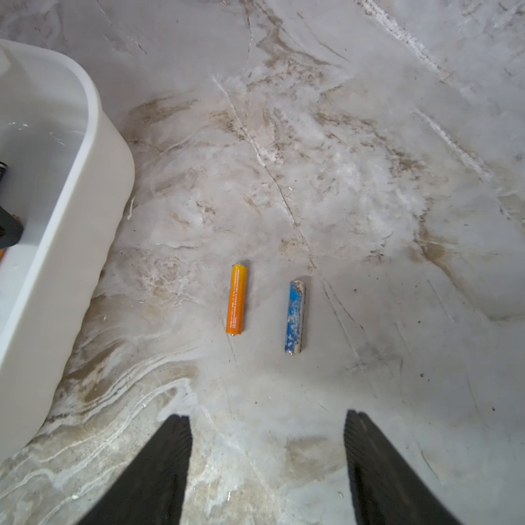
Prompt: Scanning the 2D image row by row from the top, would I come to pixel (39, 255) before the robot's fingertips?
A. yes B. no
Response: A

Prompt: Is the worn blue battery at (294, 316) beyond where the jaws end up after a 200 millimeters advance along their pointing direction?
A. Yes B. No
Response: B

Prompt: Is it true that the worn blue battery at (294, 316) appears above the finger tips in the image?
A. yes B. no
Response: A

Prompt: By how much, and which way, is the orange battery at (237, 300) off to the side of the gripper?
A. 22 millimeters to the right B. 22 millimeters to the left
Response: B

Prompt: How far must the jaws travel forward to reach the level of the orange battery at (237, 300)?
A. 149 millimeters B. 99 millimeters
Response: B

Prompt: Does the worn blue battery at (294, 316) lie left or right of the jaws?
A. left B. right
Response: B

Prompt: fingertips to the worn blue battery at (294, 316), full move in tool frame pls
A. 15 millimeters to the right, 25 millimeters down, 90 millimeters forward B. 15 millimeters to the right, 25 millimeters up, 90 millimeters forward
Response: A

